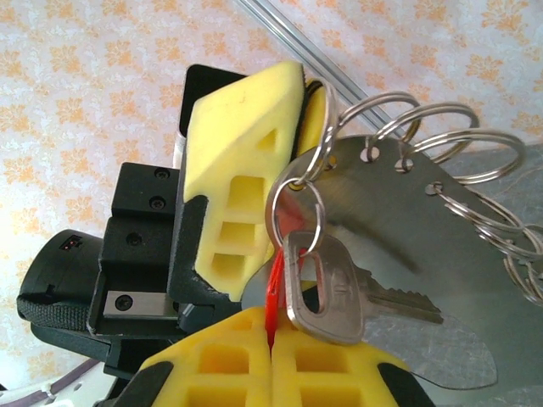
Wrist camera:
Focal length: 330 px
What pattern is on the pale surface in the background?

Orange flowers

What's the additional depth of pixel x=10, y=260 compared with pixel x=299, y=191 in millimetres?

528 mm

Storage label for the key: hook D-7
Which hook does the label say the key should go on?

Hook D-7

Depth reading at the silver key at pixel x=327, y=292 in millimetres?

76 mm

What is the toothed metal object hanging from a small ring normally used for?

Opening a lock

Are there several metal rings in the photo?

Yes, there are several.

